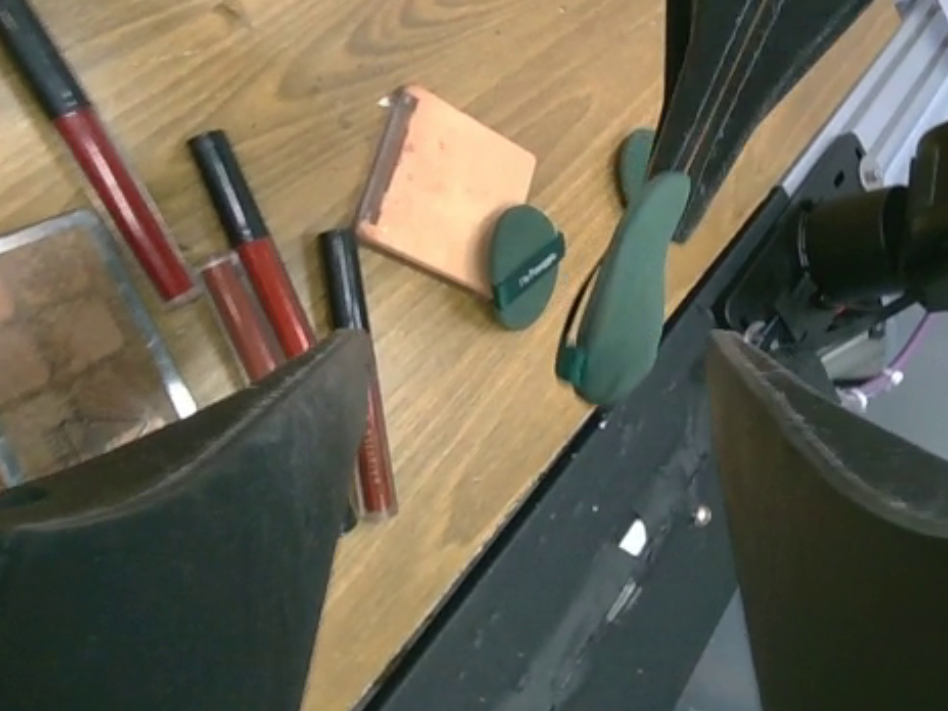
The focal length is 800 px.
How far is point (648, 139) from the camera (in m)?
0.405
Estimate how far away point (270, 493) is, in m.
0.101
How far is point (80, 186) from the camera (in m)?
0.244
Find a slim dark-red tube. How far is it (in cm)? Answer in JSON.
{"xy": [129, 209], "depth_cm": 24.3}
